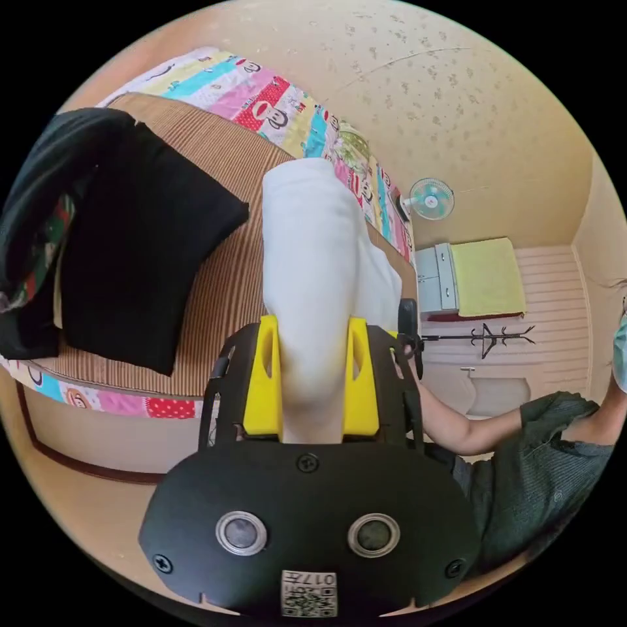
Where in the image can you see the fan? x=432, y=199
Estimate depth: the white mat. I can't spot any white mat.
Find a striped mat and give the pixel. x=221, y=288
